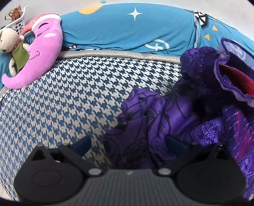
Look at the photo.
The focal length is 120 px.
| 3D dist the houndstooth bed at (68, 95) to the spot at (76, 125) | 92 millimeters. |
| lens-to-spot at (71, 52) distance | 363 millimeters. |
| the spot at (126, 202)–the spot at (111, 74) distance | 284 millimeters. |
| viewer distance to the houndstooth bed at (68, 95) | 257 millimeters. |
